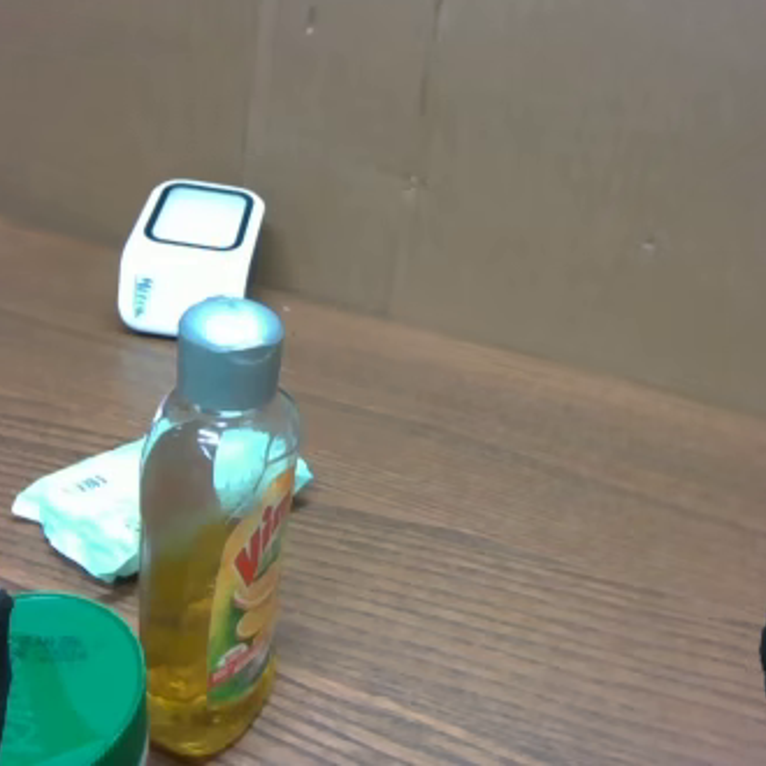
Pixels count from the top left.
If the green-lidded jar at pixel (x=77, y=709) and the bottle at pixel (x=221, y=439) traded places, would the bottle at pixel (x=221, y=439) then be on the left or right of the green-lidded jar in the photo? left
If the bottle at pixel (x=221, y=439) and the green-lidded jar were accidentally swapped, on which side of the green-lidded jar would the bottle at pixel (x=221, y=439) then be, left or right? left
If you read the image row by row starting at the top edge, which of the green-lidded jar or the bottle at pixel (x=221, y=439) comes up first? the bottle
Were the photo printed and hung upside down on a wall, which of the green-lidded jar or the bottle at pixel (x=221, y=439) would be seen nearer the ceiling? the green-lidded jar
